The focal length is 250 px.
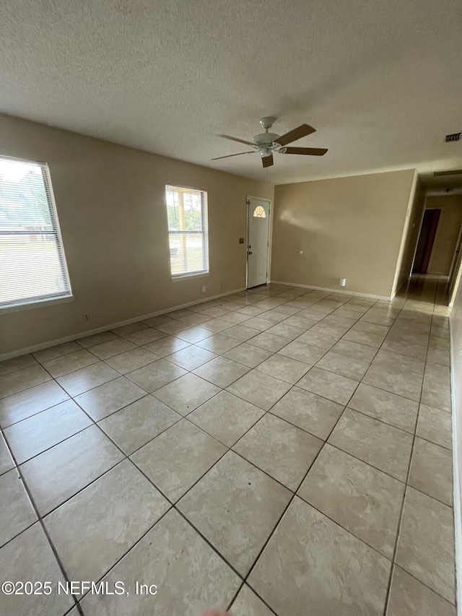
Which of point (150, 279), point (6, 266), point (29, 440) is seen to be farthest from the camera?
point (150, 279)

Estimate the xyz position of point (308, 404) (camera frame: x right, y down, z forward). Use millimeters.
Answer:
(643, 802, 2039)

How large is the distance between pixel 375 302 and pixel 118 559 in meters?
5.30

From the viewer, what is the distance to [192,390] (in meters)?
2.24

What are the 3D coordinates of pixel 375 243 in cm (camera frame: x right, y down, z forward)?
(291, -129, 494)

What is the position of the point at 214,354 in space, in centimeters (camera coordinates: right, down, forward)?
(-20, 55, 286)

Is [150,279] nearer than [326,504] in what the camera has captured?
No

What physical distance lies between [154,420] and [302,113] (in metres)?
3.06

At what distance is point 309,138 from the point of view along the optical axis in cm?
295

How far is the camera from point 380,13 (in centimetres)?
130

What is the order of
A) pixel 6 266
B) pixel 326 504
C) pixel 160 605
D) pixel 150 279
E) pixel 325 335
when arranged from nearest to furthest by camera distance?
1. pixel 160 605
2. pixel 326 504
3. pixel 6 266
4. pixel 325 335
5. pixel 150 279

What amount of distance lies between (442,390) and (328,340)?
121 cm

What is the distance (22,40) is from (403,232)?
548 centimetres

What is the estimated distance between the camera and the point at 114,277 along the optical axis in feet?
11.5

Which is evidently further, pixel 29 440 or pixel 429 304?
pixel 429 304

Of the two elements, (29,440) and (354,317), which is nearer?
(29,440)

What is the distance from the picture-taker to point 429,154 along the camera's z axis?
3508 millimetres

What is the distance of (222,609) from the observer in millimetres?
934

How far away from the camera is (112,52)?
5.20 feet

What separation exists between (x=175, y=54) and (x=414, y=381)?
3244mm

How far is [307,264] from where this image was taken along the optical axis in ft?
19.6

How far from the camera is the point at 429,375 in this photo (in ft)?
8.01

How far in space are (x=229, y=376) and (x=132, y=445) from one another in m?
1.03
